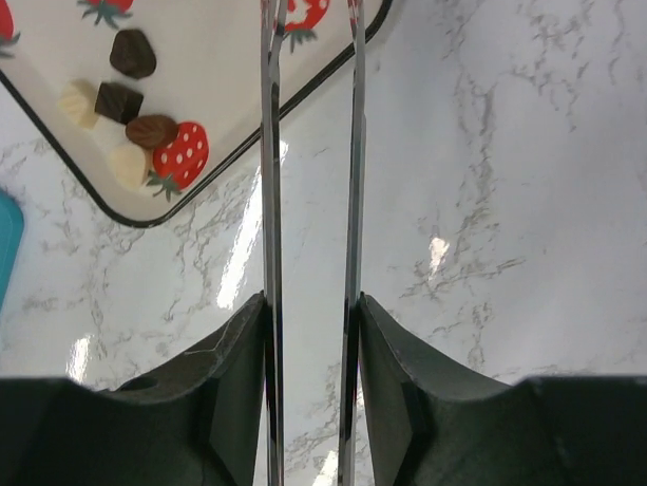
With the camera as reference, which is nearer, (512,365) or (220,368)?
(220,368)

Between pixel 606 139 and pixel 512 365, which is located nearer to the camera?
pixel 606 139

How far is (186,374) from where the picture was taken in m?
0.08

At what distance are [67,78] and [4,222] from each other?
136mm

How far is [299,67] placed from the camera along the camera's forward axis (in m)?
0.27

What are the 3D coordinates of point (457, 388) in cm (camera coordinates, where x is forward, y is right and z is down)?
(6.9, 2.2, 2.4)

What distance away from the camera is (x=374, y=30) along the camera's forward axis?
0.814 feet

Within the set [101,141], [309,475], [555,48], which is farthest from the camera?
[309,475]

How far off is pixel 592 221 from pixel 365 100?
0.540 ft

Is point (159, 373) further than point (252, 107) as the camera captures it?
No

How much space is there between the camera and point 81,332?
358mm

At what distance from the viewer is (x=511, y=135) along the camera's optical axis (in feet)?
0.86

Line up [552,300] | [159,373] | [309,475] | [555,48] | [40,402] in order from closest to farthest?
[40,402], [159,373], [555,48], [552,300], [309,475]

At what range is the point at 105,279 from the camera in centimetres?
34.1

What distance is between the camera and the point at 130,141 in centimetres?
30.7

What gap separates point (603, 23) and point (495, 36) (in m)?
0.06

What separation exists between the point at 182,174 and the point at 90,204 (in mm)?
91

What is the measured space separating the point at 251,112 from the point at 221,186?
0.06 metres

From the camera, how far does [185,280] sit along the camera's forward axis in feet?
1.07

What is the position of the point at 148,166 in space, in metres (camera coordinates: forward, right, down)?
(0.297, -0.127, -0.056)

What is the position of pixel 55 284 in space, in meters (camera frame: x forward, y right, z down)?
(0.352, -0.234, 0.036)

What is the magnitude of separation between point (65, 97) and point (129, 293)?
0.16 metres

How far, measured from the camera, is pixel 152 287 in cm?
33.4
